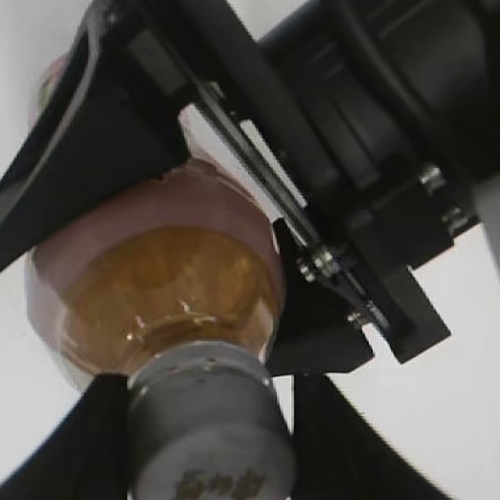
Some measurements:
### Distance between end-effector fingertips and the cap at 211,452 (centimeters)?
1.7 centimeters

